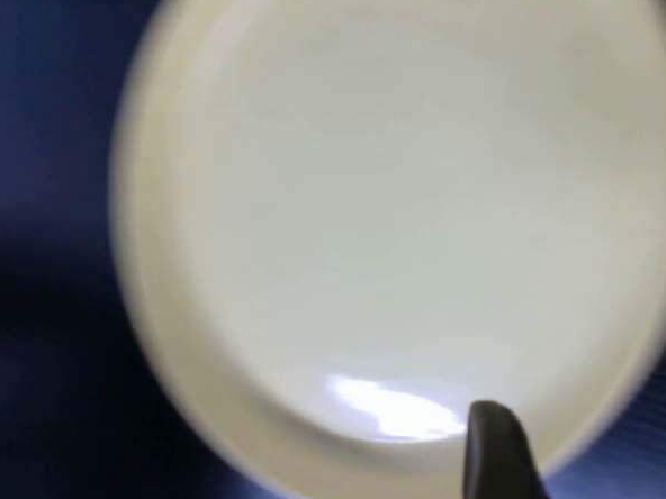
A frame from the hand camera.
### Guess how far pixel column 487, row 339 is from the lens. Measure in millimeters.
196 millimetres from the camera.

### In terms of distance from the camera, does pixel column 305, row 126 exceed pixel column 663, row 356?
yes

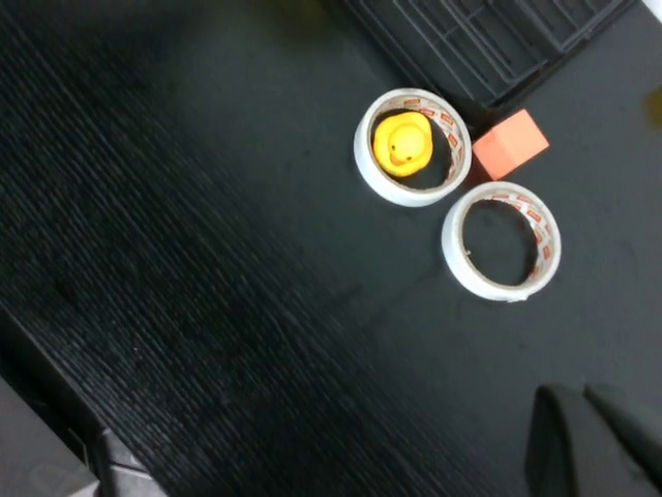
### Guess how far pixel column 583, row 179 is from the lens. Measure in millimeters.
552 millimetres from the camera.

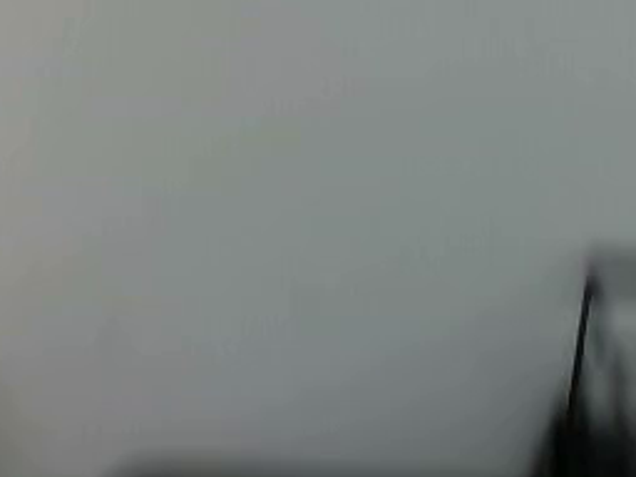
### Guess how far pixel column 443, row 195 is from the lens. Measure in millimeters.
675 millimetres from the camera.

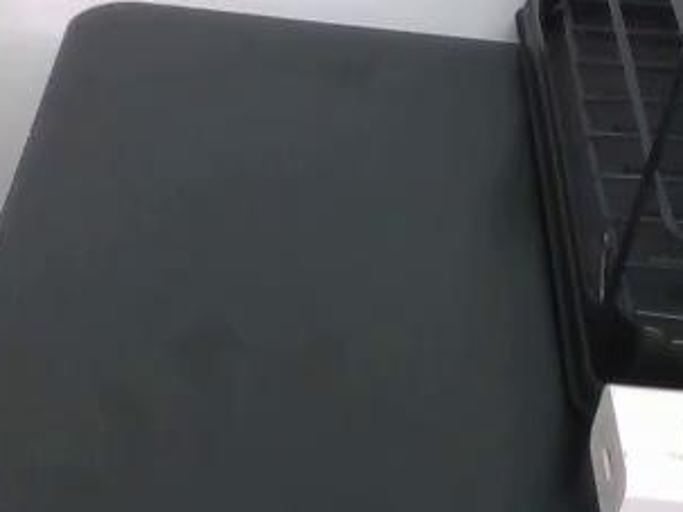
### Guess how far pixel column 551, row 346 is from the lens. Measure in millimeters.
507 millimetres from the camera.

